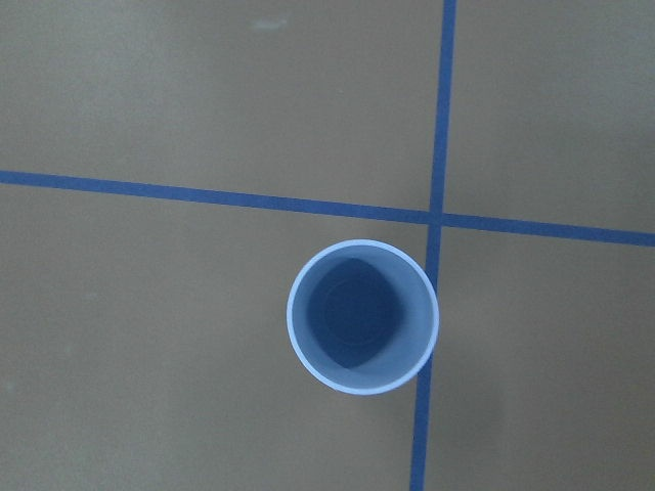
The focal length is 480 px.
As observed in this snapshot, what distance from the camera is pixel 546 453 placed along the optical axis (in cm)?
33.9

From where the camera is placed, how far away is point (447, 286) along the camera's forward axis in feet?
1.158

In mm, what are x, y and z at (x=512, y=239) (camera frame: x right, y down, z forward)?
(137, -6, 355)

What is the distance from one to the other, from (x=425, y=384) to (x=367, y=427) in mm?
52

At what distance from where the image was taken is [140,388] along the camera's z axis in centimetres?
35.1

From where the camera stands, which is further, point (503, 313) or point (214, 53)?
point (214, 53)

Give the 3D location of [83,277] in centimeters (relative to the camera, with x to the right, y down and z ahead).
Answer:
(-18.5, 2.2, 36.0)

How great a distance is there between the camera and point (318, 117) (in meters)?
0.368

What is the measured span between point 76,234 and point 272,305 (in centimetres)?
16.0

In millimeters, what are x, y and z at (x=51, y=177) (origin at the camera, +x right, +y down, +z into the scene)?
(-214, -55, 368)

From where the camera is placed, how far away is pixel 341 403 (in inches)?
13.64

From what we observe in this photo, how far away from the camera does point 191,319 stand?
355 millimetres

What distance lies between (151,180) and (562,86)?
12.77 inches

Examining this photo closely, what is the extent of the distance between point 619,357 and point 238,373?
278 mm

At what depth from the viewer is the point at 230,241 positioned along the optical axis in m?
0.360

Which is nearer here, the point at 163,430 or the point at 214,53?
the point at 163,430

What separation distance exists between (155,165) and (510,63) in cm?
28.6

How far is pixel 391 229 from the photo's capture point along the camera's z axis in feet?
1.174

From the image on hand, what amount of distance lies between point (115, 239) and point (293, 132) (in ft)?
0.520

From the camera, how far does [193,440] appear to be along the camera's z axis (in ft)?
1.135

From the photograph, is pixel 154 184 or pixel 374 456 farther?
pixel 154 184
